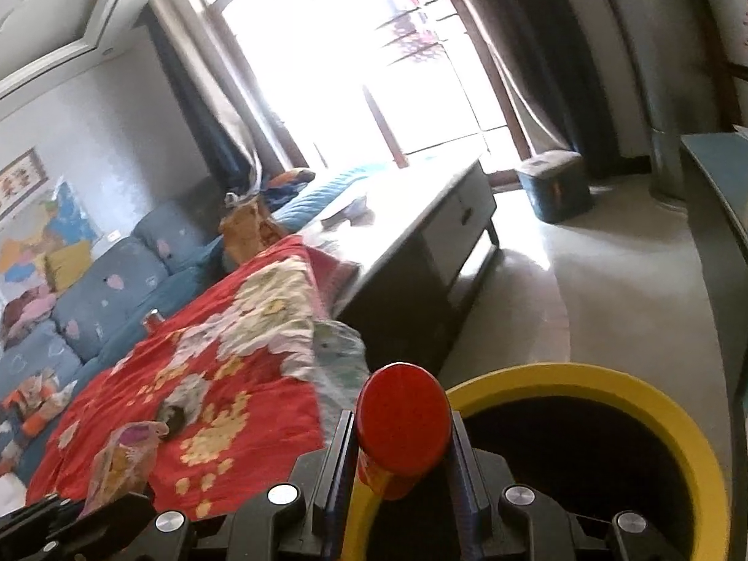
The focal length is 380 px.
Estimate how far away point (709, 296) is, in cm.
78.1
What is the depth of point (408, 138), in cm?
221.1
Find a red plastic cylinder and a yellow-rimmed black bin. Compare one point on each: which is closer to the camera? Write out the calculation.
Red plastic cylinder: pixel (404, 418), depth ≈ 10.4 cm
Yellow-rimmed black bin: pixel (680, 437), depth ≈ 18.9 cm
Depths: 10.4 < 18.9
Closer to the camera: red plastic cylinder
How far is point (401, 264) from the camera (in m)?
0.93
